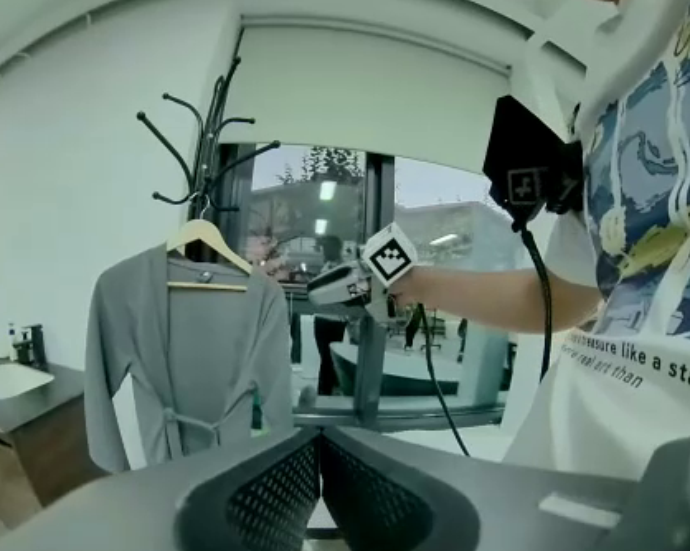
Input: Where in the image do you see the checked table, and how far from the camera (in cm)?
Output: I can't tell, because I don't see any checked table.
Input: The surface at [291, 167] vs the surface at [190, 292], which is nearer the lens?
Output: The surface at [190, 292] is in front.
